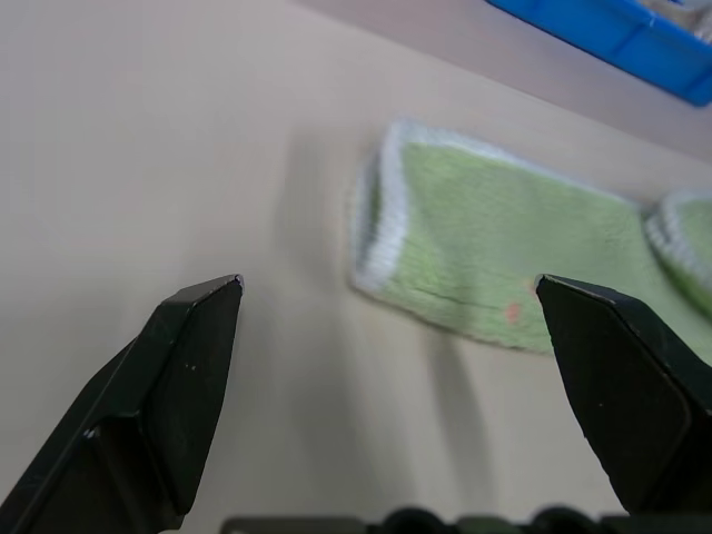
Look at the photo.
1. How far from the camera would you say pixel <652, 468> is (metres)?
Somewhere near 0.065 metres.
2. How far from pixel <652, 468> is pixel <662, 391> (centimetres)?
I get 1.2 centimetres.
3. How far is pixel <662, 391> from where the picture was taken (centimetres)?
6.3 centimetres, roughly.
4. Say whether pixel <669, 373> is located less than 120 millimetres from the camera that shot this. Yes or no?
Yes.
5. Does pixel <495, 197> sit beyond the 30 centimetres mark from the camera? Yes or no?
No.
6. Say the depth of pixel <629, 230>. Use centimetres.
The camera is 23.4 centimetres from pixel <629, 230>.
